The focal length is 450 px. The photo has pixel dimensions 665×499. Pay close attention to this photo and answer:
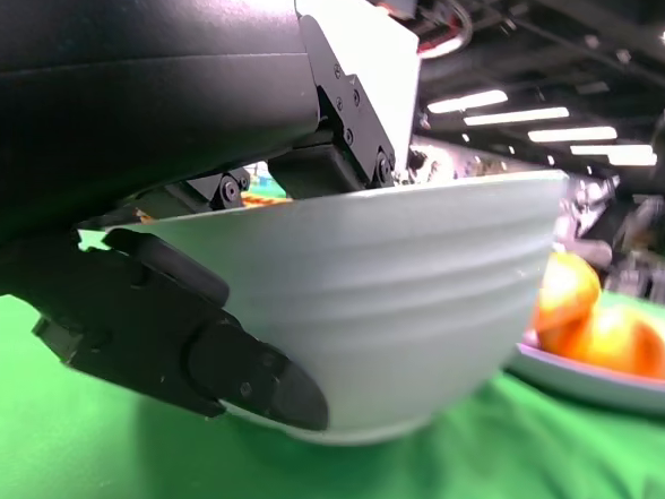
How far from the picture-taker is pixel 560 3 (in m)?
3.098

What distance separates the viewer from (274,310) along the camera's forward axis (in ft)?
0.327

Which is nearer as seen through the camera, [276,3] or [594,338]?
[276,3]

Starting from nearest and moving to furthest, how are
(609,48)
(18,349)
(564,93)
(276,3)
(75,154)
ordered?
(75,154)
(276,3)
(18,349)
(609,48)
(564,93)

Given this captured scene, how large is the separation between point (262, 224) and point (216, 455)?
115 millimetres

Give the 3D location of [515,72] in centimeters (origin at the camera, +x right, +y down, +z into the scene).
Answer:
(185.6, -179.5, 450.5)

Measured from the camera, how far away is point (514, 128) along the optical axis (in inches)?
193.23

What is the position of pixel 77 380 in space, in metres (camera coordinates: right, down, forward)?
(-0.118, 0.061, 0.202)

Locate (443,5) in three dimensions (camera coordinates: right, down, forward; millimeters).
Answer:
(928, -2040, 3695)

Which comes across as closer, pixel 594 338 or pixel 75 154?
pixel 75 154

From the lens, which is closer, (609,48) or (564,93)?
(609,48)

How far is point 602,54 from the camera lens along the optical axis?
12.053 feet

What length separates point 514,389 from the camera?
11.03 inches

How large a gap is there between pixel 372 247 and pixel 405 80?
4.678 feet

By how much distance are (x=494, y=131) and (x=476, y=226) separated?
5393 mm

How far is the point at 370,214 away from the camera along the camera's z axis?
3.55 inches

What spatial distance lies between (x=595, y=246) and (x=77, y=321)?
1988 mm

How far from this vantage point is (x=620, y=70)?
3.923 m

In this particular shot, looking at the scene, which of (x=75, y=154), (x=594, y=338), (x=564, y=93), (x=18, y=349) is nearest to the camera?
(x=75, y=154)

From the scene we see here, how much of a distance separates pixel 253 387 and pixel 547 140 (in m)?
5.407

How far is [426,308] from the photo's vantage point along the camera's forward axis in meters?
0.102

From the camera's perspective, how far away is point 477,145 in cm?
513.5
